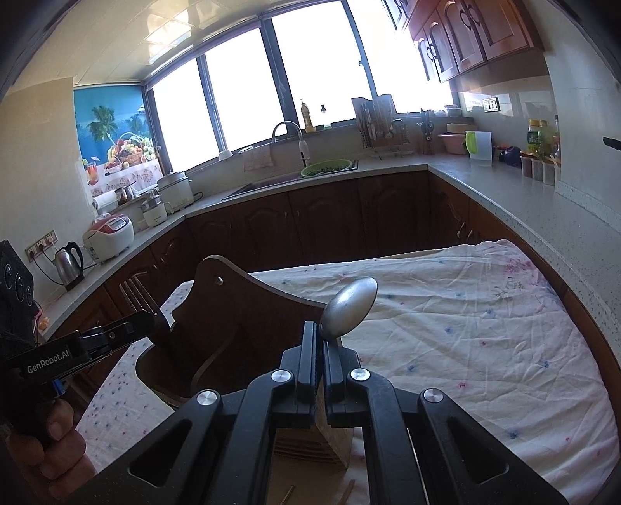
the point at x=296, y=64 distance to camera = 134 cm
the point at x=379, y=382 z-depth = 7 cm
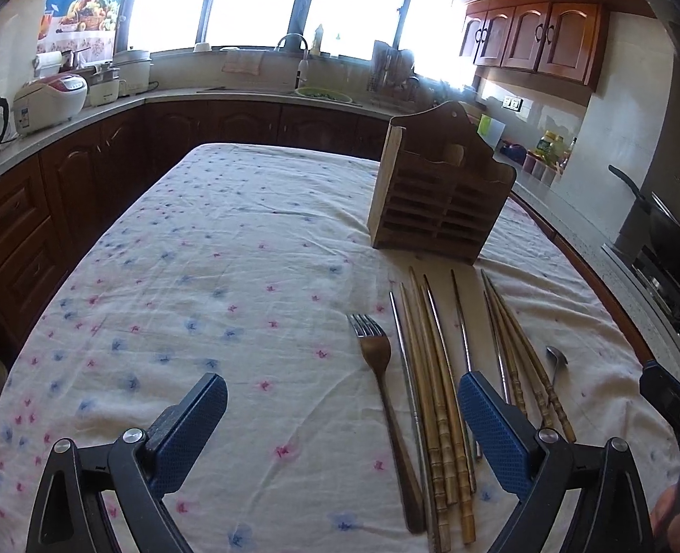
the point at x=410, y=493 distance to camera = 13 cm
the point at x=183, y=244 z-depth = 27 cm
